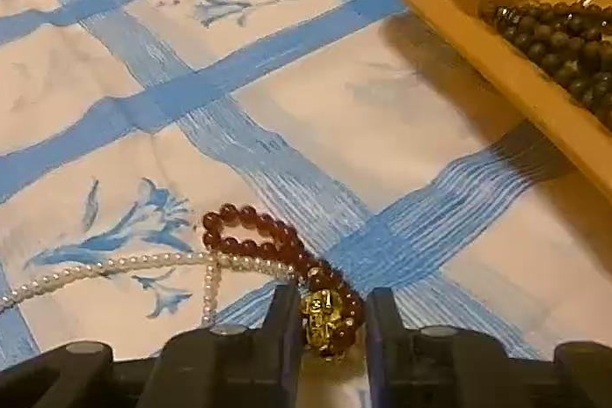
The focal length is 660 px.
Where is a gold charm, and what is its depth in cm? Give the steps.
Location: (322, 308)
Opposite edges: (319, 290), (327, 358)
Apparent span = sqrt((327 - 319)**2 + (358 - 290)**2) = 68 px
True span ~ 1.9 cm
Depth = focal length * true span / apparent span = 660 * 1.9 / 68 = 18.4 cm
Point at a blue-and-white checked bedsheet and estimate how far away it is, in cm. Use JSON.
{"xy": [25, 58], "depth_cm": 29.6}
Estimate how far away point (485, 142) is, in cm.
23.6
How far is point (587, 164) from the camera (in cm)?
17.2
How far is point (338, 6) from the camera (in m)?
0.318
